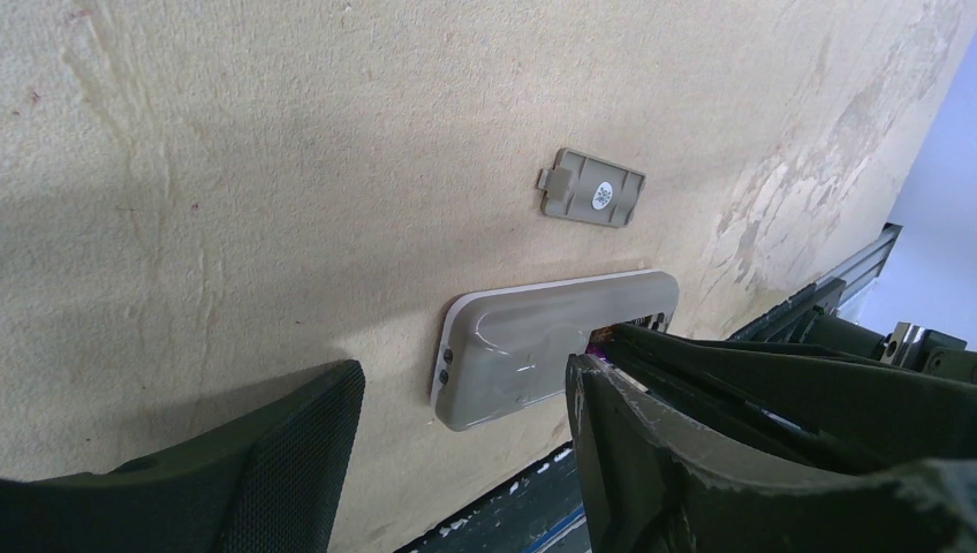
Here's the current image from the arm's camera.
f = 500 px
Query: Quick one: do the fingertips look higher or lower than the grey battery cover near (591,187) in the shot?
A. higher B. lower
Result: B
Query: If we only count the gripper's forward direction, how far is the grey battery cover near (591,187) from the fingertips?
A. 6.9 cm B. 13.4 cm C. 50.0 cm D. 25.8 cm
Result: A
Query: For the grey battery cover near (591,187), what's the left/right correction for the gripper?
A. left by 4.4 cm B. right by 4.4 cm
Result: B
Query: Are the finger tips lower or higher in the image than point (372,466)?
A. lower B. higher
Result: B
